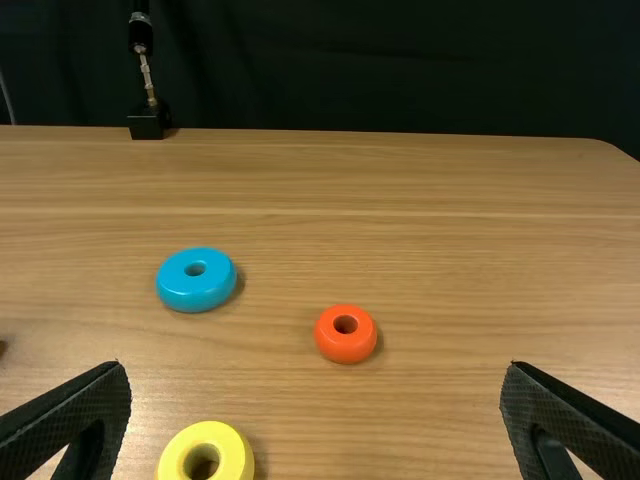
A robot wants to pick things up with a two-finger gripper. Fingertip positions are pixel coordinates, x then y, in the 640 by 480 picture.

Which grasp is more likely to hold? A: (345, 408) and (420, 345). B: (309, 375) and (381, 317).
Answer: B

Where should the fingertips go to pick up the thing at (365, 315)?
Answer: [[299, 335], [389, 347]]

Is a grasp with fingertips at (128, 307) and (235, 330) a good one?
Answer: No

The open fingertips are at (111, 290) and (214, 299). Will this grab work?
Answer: No

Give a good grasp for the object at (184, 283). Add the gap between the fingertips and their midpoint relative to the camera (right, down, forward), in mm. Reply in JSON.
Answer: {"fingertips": [[144, 297], [249, 274]], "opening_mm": 84, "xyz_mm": [-94, 36, 316]}

